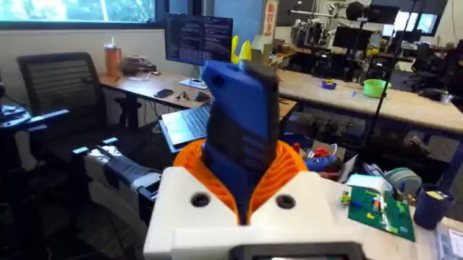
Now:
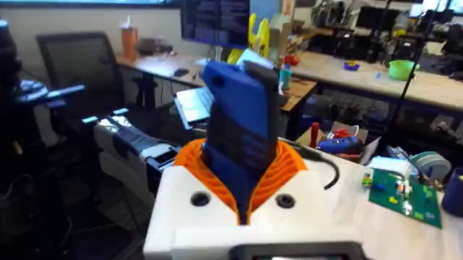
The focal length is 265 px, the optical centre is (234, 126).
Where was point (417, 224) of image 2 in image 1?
[392, 238]
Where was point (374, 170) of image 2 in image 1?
[352, 187]
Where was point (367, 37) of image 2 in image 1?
[343, 56]
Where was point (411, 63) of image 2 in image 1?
[384, 82]
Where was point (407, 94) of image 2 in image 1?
[381, 111]
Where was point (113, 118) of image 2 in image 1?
[103, 147]
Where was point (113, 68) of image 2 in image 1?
[96, 89]
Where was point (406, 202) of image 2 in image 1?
[382, 218]
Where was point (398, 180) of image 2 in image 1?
[374, 196]
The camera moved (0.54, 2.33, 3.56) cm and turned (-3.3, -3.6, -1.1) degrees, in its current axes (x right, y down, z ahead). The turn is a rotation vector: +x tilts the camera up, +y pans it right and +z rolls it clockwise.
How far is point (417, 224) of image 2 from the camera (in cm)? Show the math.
Same point in image 1: (392, 238)
Lens distortion: small
With the camera's turn undone = (392, 238) rotated by (3.3, 3.6, 1.1) degrees = (409, 228)
Parallax in x = 409 - 417 = -8 px, too small to triangulate
Depth ≈ 60.7 cm
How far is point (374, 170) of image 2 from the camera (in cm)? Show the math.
Same point in image 1: (352, 187)
Lens distortion: small
With the camera's turn undone = (352, 187) rotated by (3.3, 3.6, 1.1) degrees = (370, 175)
Parallax in y = 175 - 170 = 5 px, too small to triangulate
Depth ≈ 78.4 cm
